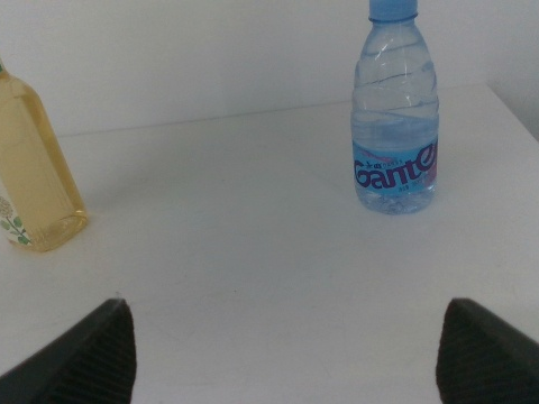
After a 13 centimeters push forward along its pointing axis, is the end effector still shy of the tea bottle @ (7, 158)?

yep

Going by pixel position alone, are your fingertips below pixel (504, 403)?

nope

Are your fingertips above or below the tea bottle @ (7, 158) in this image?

below

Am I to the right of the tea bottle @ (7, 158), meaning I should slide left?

yep

